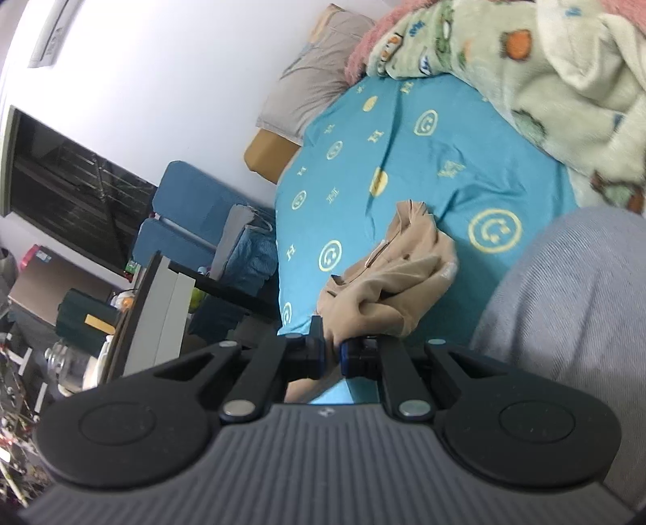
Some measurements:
Looking at this photo, what's the depth of the spot at x=265, y=99? A rough figure will do.
It's about 132 centimeters away.

What's the camera depth reading for the spot at x=100, y=336? A rough figure will do.
81 centimeters, roughly.

Depth difference? the spot at x=241, y=181 vs. the spot at x=376, y=162. A rough figure will do.
Around 90 centimeters deeper.

